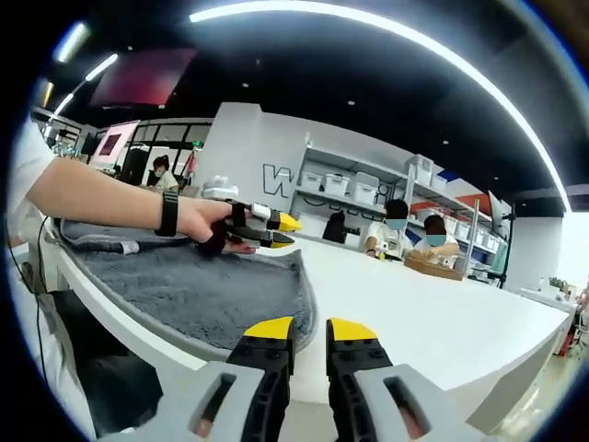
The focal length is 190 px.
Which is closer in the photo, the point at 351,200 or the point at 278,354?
the point at 278,354

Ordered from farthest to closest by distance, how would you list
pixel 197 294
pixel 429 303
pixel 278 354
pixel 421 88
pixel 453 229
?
pixel 453 229 → pixel 421 88 → pixel 429 303 → pixel 197 294 → pixel 278 354

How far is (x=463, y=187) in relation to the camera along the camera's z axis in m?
2.918

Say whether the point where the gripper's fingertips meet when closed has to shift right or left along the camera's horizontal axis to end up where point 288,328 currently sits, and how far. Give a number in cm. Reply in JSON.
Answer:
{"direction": "left", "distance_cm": 2.0}

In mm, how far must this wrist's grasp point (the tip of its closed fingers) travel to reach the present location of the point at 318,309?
103

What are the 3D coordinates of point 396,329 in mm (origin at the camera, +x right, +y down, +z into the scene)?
(112, 121, 196)

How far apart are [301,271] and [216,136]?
3240 mm

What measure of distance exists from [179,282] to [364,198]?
237.0cm

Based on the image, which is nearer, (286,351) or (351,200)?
(286,351)

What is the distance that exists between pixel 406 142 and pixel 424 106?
963 mm

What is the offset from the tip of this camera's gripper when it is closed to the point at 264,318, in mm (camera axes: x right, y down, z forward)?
(-49, 29, 41)

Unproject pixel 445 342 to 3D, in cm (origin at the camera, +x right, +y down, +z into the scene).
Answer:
(17.4, 13.8, 16.1)

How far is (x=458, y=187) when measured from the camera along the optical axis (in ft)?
9.602

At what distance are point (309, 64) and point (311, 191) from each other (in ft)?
5.403

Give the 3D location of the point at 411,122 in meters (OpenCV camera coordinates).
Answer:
(1.577, -1.582, 2.215)

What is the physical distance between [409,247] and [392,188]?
1.565m

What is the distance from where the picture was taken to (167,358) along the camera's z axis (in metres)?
0.082

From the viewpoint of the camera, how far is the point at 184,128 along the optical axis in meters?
3.244

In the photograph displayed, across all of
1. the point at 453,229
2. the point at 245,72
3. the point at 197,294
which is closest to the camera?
the point at 197,294

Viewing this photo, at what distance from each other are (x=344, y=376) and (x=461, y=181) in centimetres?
440.6

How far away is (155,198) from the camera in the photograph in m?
0.208

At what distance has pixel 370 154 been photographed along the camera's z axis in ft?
9.559

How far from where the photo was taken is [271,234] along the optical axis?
34.6cm

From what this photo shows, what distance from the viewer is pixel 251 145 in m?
2.799

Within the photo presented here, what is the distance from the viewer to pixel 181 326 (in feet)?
0.367

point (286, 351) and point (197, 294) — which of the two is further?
point (197, 294)

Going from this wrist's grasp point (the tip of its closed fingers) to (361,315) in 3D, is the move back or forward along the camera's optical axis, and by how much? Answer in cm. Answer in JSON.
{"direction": "forward", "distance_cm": 9.9}
